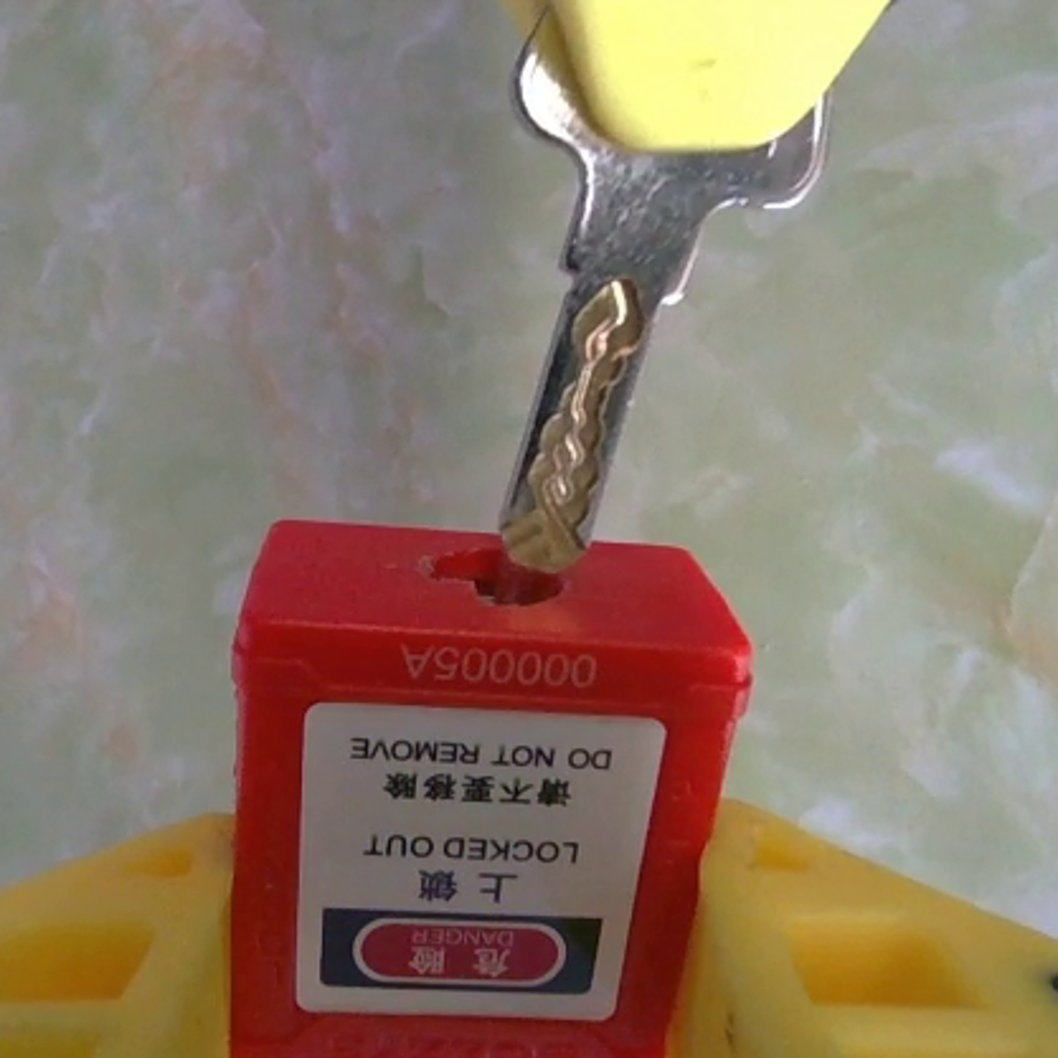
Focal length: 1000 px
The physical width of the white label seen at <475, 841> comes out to 1 inch.
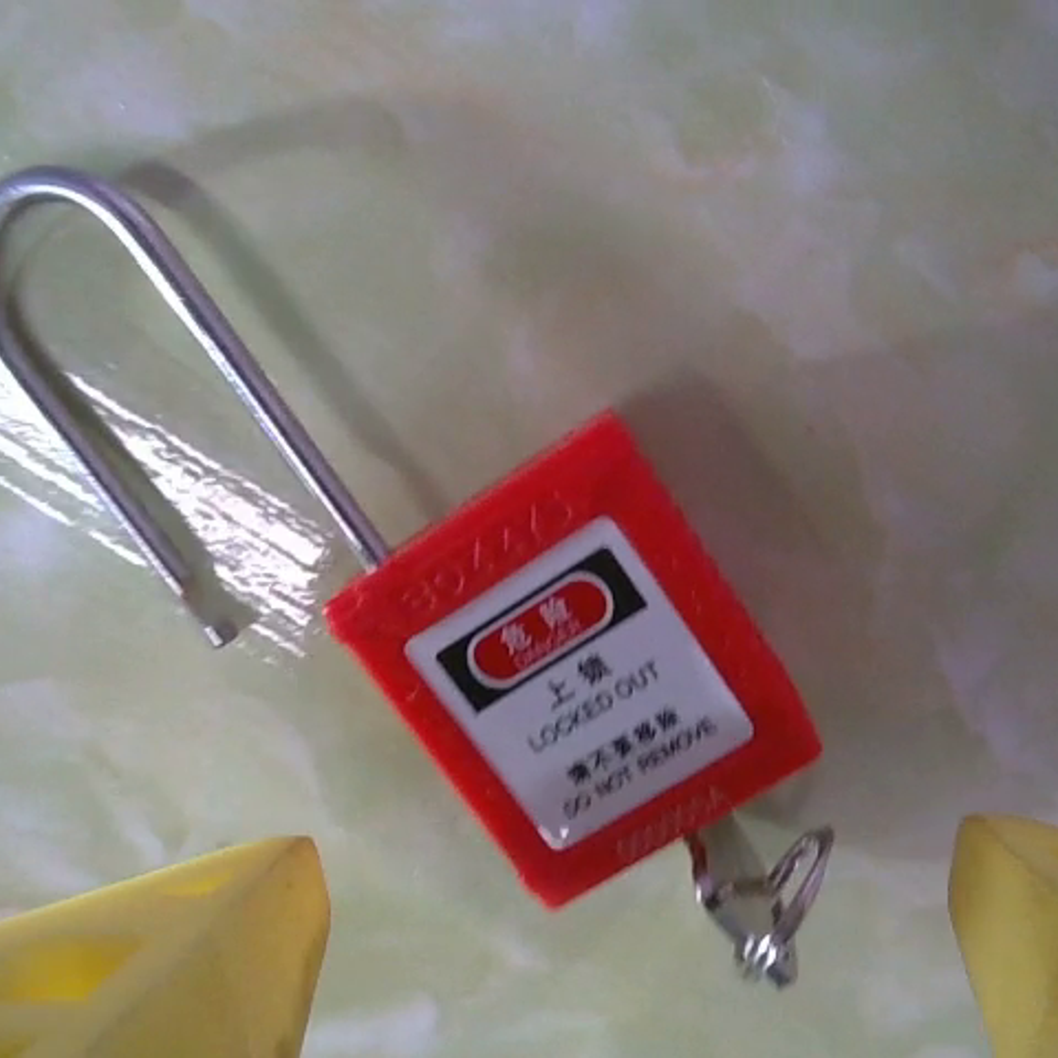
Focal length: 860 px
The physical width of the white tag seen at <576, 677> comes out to 1 inch.
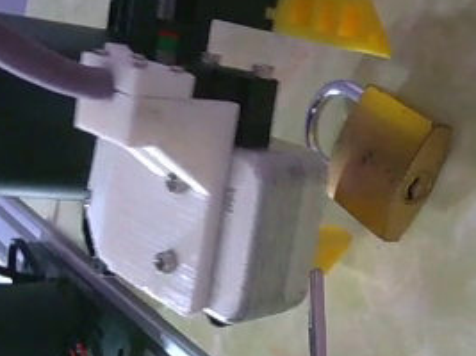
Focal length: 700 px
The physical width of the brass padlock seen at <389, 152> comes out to 2 inches.
